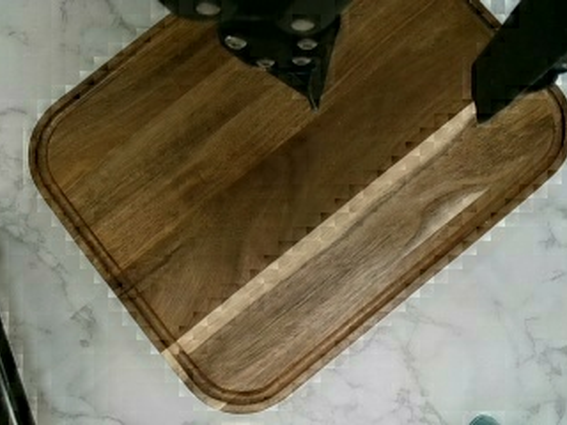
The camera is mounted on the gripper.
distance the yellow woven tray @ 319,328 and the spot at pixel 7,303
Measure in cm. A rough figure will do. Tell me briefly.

I can't spot any yellow woven tray.

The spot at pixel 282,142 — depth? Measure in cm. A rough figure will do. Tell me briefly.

Looks like 45 cm.

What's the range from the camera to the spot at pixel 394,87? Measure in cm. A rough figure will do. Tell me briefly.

It's 45 cm away.

